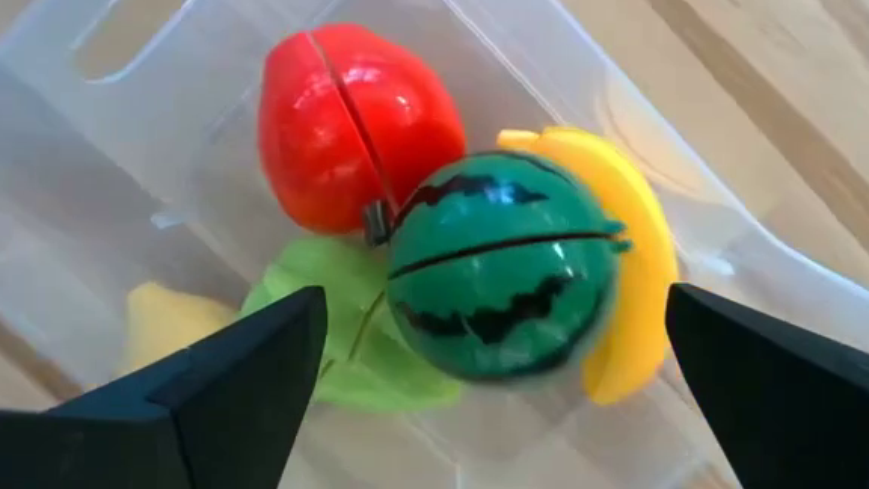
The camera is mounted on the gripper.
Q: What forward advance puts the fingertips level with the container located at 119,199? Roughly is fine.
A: 3 in
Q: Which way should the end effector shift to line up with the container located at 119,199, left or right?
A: Left
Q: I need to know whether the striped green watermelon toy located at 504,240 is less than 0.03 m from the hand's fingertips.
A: Yes
